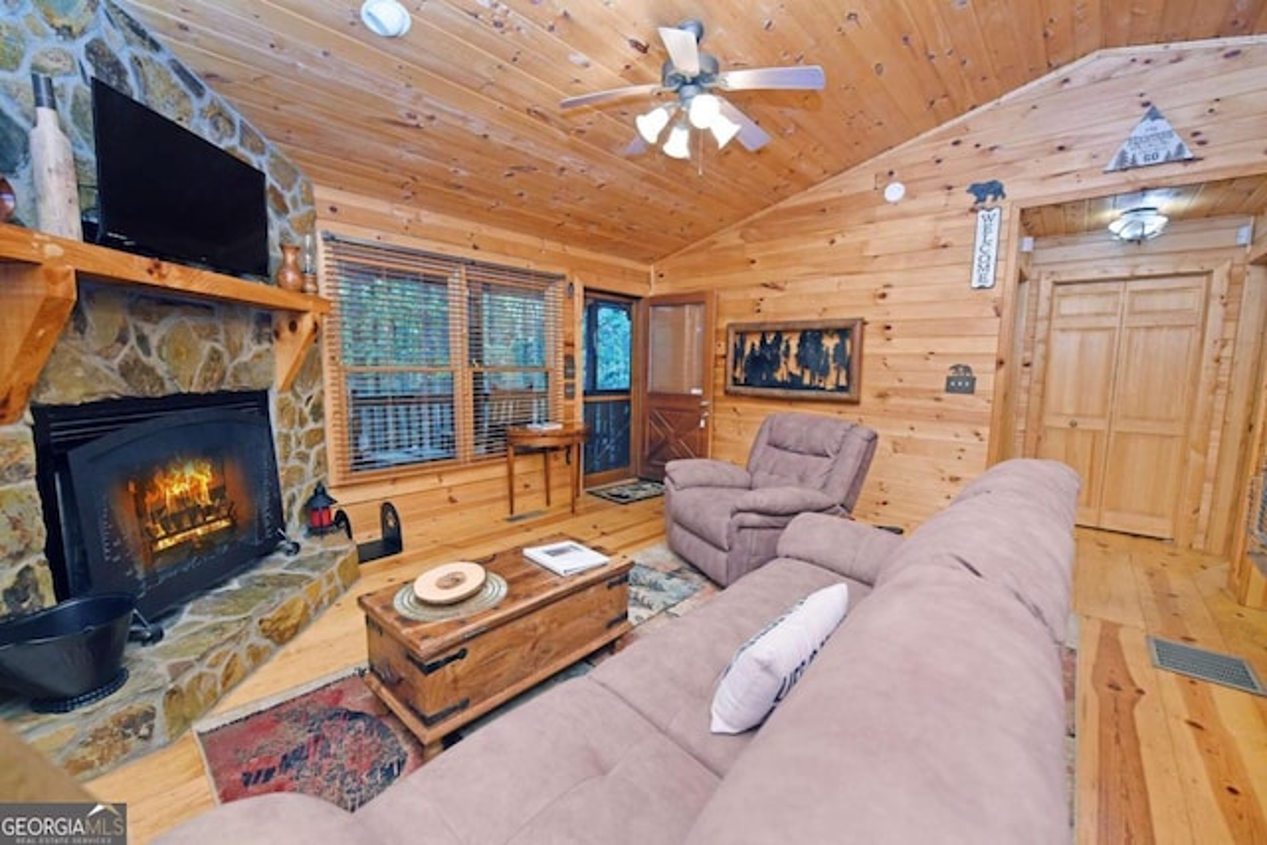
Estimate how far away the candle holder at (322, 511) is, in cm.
312.1
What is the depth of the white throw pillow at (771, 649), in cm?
115.3
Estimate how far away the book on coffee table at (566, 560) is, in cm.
224.2
